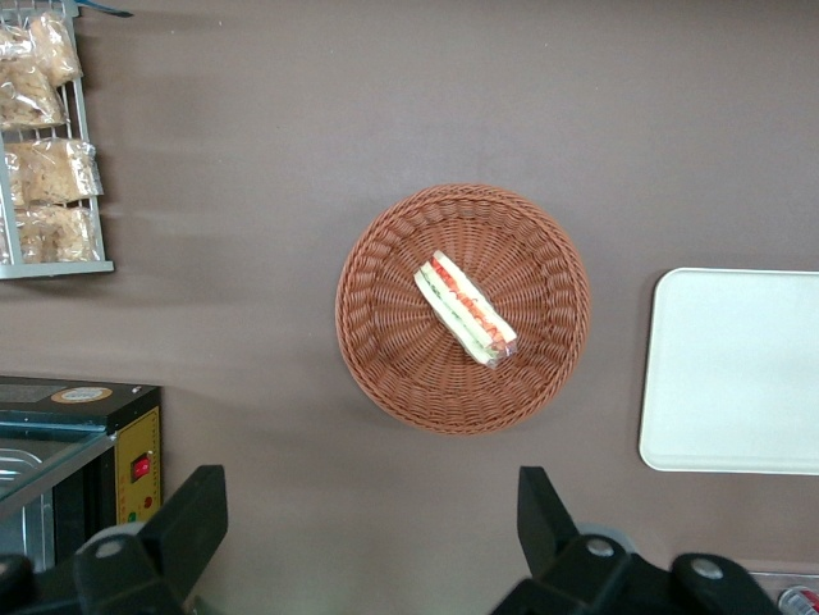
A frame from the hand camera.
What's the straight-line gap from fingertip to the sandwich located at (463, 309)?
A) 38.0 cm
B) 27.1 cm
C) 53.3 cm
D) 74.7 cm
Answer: A
